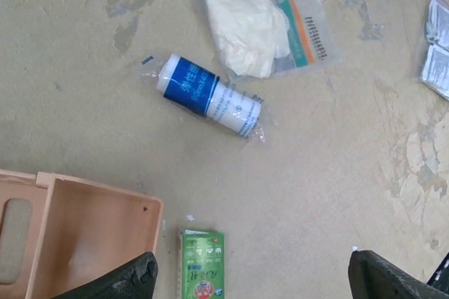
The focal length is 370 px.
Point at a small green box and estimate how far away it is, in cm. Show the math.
Pixel: (202, 266)
Endpoints: (180, 267), (224, 267)
Size in the image = 224 - 180 = 44 px
Physical size ≈ 3.4 cm
Distance = focal length × physical size / size in the image = 370 × 3.4 / 44 = 28.6 cm
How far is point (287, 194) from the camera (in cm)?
34.2
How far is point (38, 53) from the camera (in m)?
0.265
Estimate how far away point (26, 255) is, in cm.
25.4
